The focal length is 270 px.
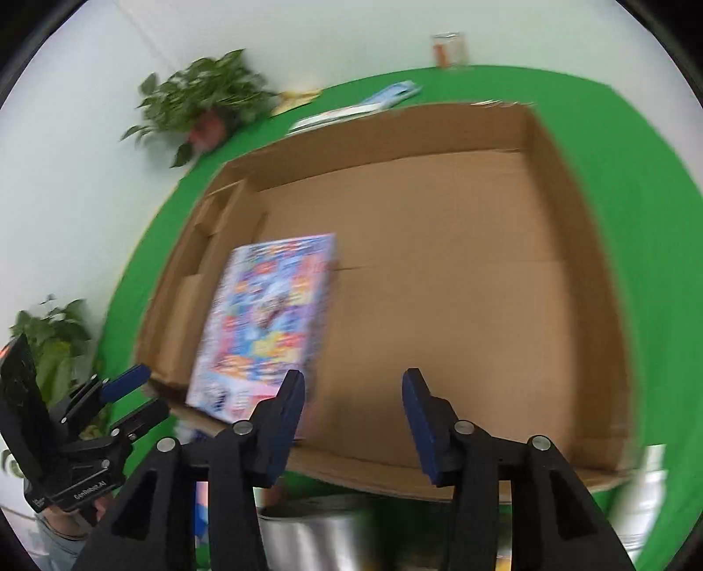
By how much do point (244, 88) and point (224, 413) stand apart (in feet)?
2.894

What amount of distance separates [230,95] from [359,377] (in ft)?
2.829

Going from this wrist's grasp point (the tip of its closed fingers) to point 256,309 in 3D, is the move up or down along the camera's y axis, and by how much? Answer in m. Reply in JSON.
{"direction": "up", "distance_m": 0.033}

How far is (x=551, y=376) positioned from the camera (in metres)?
0.150

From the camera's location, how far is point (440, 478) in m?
0.062

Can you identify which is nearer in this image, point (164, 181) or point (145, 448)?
point (145, 448)

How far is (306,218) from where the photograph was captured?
31.3cm

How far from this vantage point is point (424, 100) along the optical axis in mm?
413

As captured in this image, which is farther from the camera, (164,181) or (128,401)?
(164,181)

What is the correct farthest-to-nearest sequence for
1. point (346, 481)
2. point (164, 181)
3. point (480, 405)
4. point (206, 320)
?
point (164, 181)
point (206, 320)
point (480, 405)
point (346, 481)

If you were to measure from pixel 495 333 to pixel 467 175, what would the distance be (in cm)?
18.2

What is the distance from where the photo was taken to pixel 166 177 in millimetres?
701

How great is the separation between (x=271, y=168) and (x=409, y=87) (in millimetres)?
415

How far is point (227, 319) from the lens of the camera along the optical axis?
9.43 inches

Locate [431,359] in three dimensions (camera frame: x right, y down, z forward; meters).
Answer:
(0.059, 0.040, 0.192)

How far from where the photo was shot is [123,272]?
62.3cm

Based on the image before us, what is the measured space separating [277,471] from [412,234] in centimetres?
22.9

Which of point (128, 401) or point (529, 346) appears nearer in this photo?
point (529, 346)

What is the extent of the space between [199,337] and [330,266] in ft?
0.499

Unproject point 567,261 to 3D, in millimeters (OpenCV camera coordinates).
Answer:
(187, -39, 176)

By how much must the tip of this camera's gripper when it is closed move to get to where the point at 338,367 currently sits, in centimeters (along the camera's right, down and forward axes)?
(-1.1, 1.3, 8.7)

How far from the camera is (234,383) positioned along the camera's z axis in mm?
205

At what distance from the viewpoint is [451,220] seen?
0.780 feet

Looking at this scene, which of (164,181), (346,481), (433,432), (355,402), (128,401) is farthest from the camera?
(164,181)

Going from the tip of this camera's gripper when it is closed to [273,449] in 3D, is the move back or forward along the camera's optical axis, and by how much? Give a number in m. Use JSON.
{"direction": "back", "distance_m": 0.060}

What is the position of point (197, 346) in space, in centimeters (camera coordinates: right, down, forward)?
(-15.5, 4.0, 23.9)

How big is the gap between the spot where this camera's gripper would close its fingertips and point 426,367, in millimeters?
82
